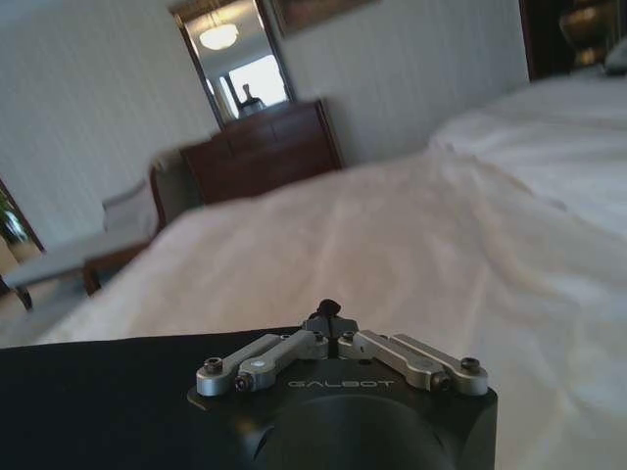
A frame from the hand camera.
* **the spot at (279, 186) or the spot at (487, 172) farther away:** spot at (279, 186)
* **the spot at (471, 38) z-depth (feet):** 9.5
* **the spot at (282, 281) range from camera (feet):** 2.2
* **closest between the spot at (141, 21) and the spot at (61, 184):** spot at (141, 21)
